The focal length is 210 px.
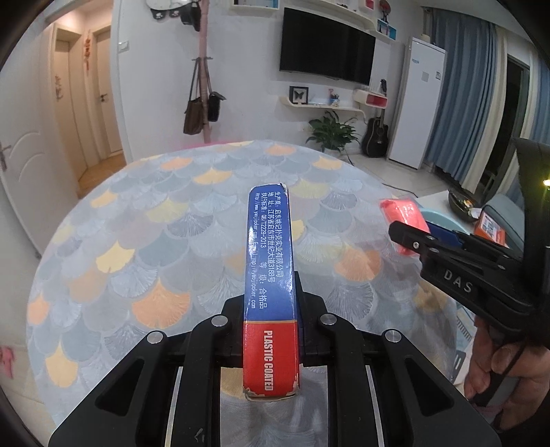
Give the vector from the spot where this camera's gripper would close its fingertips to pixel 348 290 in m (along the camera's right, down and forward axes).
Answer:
(0.066, 0.022, 0.047)

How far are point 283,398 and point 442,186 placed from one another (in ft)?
9.645

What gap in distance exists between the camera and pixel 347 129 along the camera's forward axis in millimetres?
1795

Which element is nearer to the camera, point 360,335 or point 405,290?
point 360,335

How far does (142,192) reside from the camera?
0.896 feet

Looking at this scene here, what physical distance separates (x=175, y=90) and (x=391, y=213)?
166.4 cm

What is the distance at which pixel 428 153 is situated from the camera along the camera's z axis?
6.915 feet

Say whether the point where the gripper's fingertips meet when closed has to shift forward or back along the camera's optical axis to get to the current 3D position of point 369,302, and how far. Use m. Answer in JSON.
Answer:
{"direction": "forward", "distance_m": 0.038}

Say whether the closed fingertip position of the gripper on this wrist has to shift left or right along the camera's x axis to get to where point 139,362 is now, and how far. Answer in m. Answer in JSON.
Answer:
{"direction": "left", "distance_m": 0.045}

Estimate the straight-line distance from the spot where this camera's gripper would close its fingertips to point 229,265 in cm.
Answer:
7.5

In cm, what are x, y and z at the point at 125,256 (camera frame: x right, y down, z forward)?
(-16.4, 3.1, 18.8)

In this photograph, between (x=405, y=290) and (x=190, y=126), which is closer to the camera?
(x=405, y=290)

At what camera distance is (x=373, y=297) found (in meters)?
0.172

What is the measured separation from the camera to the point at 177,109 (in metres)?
1.302

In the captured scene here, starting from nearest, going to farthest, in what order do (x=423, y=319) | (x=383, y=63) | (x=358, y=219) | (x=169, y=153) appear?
(x=423, y=319) → (x=358, y=219) → (x=169, y=153) → (x=383, y=63)

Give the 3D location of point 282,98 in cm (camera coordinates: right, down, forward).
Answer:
(6.2, -111.5, 158.7)

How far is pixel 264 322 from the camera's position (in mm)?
69

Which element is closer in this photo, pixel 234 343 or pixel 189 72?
pixel 234 343

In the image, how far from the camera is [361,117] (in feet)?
6.624

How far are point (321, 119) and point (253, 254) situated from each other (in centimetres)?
212.7

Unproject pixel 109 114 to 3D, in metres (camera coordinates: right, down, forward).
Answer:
(-2.331, -1.599, 1.958)

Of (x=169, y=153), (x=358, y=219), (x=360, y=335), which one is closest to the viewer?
(x=360, y=335)

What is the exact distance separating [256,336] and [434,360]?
0.576 feet

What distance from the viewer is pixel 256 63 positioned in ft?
4.248

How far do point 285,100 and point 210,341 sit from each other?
6.236 ft

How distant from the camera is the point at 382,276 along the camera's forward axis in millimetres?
188

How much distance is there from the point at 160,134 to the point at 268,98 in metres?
0.938
